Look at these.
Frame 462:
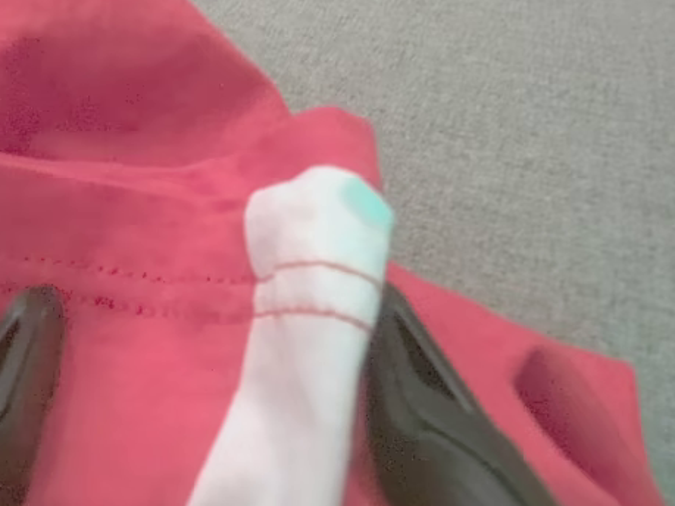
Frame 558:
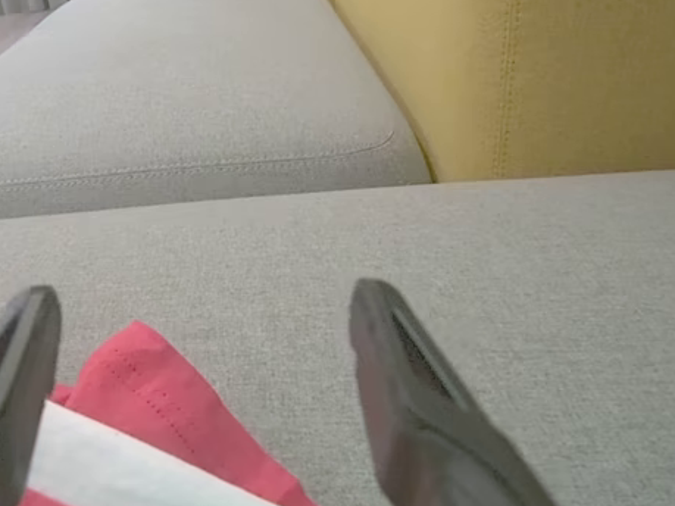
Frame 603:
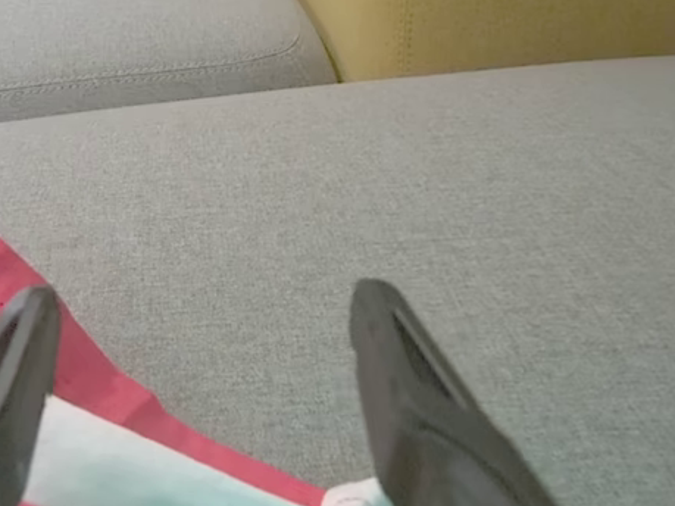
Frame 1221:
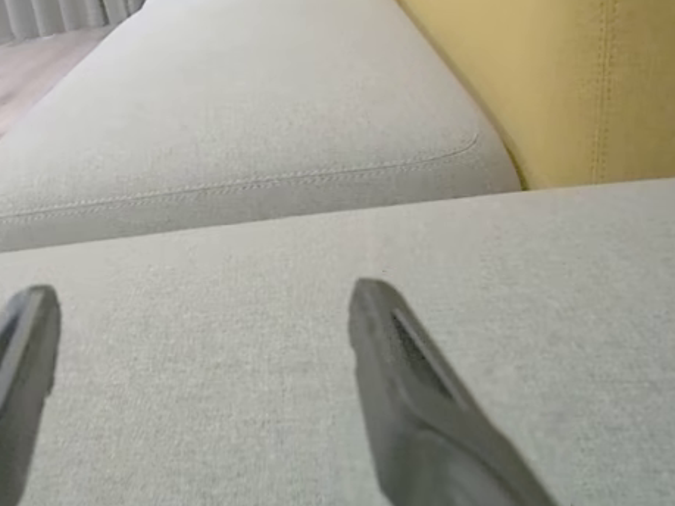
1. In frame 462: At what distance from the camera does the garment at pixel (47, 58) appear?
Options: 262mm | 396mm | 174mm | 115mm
115mm
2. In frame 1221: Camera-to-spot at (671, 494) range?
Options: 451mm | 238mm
238mm
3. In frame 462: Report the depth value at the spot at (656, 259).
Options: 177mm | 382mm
177mm
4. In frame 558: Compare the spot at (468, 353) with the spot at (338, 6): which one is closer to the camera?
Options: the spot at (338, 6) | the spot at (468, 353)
the spot at (468, 353)
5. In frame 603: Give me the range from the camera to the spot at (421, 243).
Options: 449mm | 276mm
276mm
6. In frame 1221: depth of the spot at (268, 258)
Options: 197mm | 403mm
403mm
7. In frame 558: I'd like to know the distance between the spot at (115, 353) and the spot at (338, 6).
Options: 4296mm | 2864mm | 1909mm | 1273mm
1273mm
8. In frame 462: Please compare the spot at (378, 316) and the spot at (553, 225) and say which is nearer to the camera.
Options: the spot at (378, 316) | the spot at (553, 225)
the spot at (378, 316)
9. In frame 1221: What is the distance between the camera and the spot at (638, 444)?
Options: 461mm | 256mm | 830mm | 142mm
256mm
